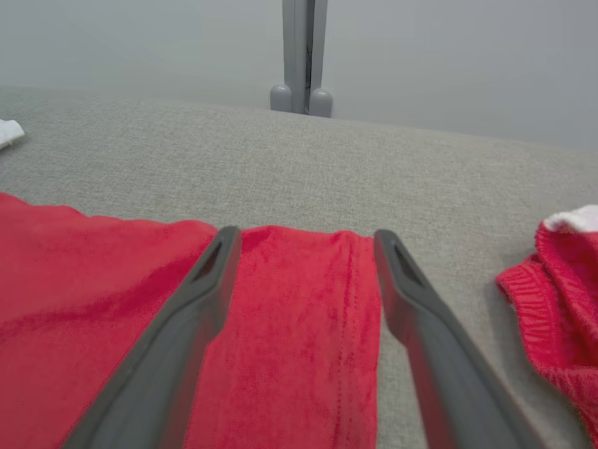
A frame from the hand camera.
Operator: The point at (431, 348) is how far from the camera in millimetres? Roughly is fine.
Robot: 69
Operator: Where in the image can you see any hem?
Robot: (297, 241)
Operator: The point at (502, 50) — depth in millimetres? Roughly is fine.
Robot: 465
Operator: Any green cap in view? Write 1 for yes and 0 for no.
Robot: 0
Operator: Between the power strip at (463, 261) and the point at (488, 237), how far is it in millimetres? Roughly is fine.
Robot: not in this picture
